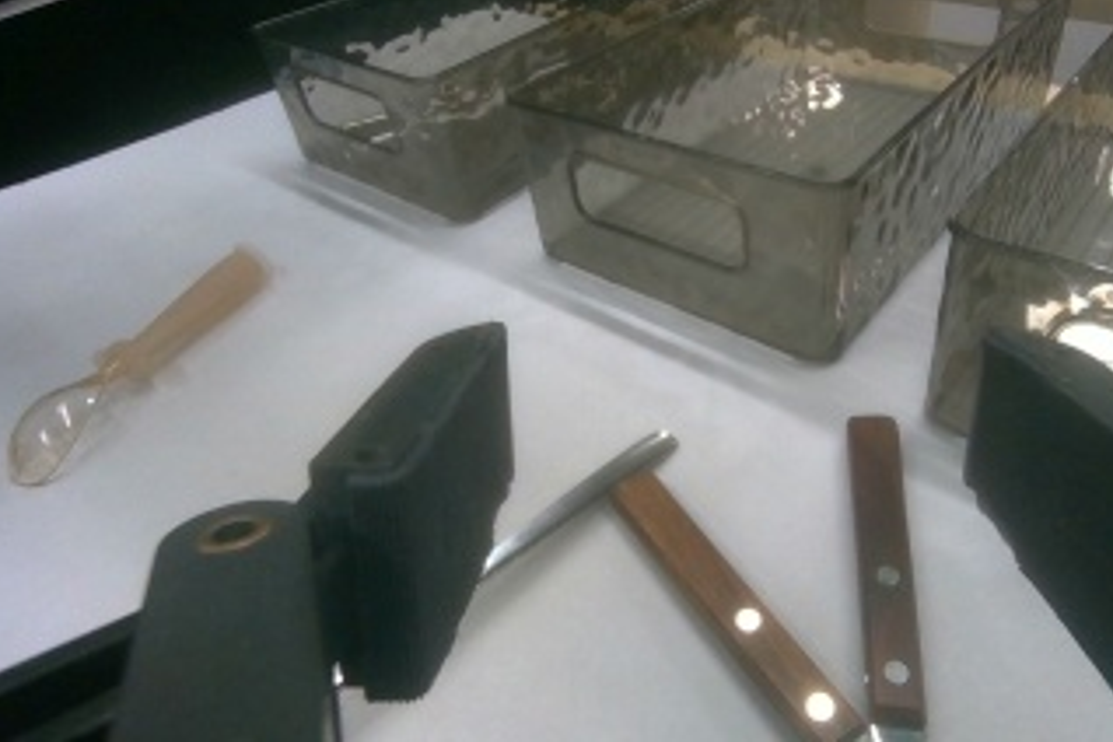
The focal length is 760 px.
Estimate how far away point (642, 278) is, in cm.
31.7
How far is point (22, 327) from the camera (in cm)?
34.1
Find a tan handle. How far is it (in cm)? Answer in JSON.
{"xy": [141, 358], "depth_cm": 30.3}
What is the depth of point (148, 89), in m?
0.592
